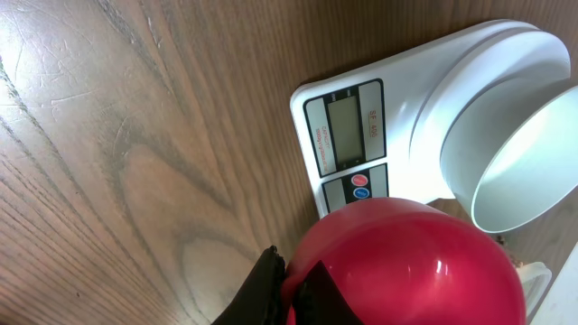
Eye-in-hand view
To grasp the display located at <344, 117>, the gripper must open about 20 millimetres.
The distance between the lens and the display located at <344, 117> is 205 millimetres.
